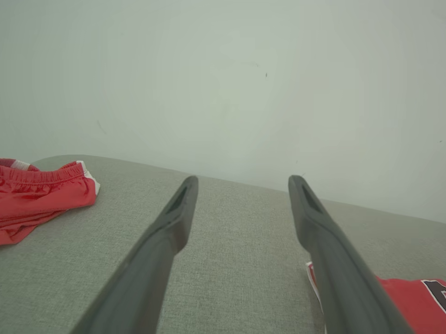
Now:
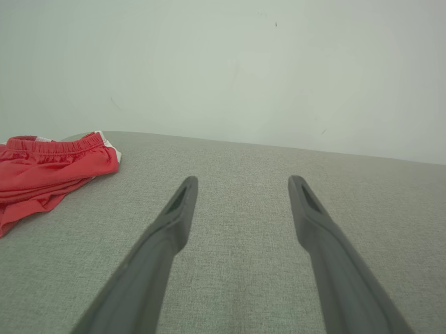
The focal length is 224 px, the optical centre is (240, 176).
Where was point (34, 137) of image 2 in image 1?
[12, 161]
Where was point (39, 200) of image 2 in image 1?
[7, 231]
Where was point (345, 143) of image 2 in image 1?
[321, 187]
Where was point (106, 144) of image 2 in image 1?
[86, 175]
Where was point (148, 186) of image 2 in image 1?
[124, 224]
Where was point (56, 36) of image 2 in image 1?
[52, 58]
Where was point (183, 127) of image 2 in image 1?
[167, 157]
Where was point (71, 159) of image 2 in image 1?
[48, 189]
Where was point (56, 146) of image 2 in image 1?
[34, 175]
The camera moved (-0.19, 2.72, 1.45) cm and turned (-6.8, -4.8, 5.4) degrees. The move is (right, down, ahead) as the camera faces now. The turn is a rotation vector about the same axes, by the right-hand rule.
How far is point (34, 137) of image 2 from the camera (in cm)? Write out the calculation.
In image 1: (12, 161)
Lens distortion: too large to triangulate
Estimated depth ≈ 31.8 cm
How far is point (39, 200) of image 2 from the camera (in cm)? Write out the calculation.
In image 1: (7, 231)
Lens distortion: too large to triangulate
Estimated depth ≈ 24.8 cm
